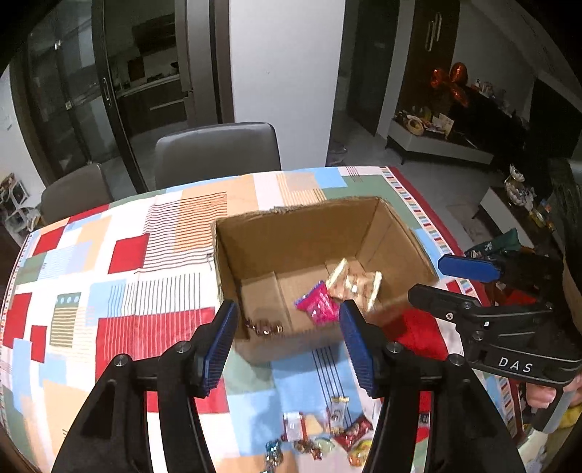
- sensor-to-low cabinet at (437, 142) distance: 1843 mm
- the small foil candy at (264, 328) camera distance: 318 mm
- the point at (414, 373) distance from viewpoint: 61 mm
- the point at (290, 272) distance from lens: 379 mm
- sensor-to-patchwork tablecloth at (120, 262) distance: 385 mm
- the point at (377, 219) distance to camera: 316 mm
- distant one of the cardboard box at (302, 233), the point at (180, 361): the cardboard box at (302, 233)
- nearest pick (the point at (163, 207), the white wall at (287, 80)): the point at (163, 207)
